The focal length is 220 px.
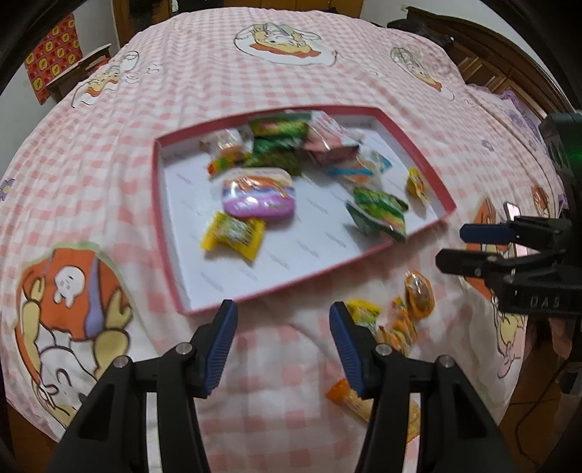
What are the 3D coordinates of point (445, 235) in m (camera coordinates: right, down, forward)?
(0.187, -0.015, 0.206)

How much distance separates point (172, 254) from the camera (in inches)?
6.12

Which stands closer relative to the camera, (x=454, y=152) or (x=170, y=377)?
(x=170, y=377)

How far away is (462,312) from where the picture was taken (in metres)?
0.18

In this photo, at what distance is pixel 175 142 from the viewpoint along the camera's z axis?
0.19 m

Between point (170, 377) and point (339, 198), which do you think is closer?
point (170, 377)

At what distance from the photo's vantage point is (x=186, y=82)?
11.28 inches

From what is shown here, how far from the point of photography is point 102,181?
0.19m

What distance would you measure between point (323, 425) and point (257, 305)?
0.12m

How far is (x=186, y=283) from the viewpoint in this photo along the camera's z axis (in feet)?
0.52

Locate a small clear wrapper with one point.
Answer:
[226, 146]

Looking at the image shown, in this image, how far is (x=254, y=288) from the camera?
0.538 feet

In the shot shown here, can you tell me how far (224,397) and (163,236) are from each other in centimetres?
13.1

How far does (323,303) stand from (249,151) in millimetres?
159

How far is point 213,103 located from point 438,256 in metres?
0.32

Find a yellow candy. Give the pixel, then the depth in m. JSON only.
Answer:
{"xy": [235, 235], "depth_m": 0.156}

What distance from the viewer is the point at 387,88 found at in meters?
0.32

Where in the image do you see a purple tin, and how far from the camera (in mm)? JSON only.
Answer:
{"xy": [259, 198], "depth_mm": 172}

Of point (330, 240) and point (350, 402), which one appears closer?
point (350, 402)

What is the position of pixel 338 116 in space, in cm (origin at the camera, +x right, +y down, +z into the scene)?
(7.1, -16.6, 23.7)
